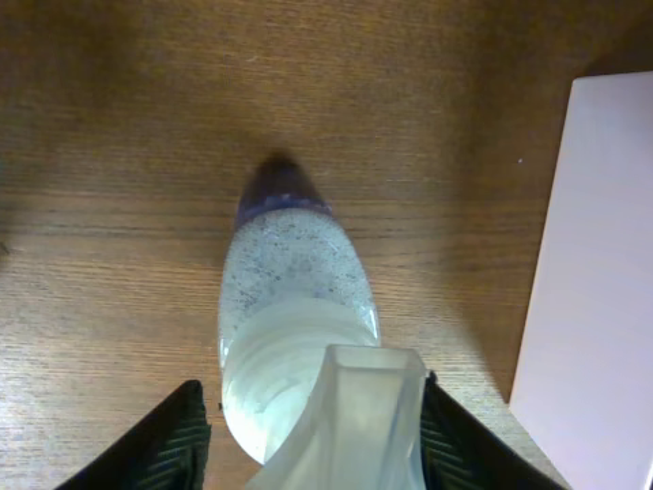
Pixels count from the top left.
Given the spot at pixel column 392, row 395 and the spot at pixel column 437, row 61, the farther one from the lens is the spot at pixel column 437, row 61.
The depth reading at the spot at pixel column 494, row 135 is 9 in.
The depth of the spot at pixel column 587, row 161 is 8 in.
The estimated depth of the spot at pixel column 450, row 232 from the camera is 9 in.
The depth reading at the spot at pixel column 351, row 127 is 8 in.
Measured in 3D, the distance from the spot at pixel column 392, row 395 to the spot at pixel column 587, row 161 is 7 in.
